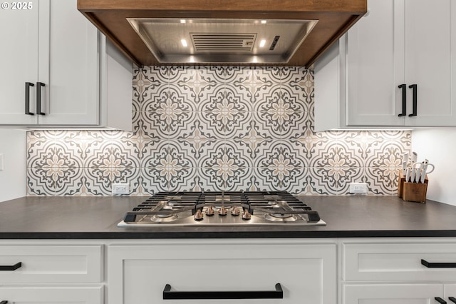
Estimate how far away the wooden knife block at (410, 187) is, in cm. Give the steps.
Endpoints: (397, 184), (427, 188)
Physical span ≈ 17.2 cm
Apparent span = √((427 - 397)² + (188 - 184)²) = 30 px
Focal length ≈ 270 px
Distance = focal length · physical span / apparent span = 270 · 17.2 / 30 = 154.8 cm
